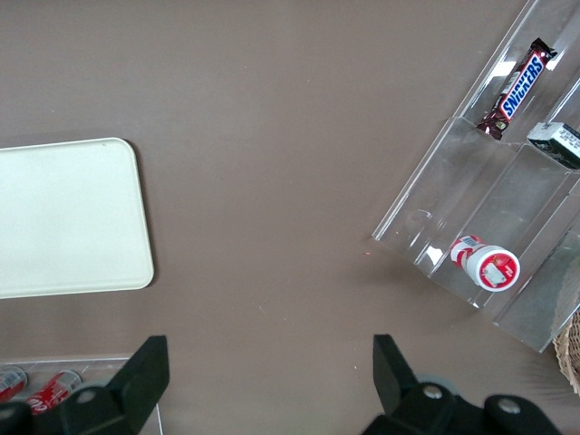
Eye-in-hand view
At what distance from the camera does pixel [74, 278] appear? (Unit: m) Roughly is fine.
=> 0.64 meters
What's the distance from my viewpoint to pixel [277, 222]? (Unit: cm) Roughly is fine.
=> 60 centimeters
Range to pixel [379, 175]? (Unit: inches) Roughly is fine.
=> 23 inches
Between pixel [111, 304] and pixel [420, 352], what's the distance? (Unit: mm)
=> 555 millimeters
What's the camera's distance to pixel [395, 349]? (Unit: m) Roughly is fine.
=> 0.12 meters
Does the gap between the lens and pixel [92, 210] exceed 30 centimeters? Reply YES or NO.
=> YES
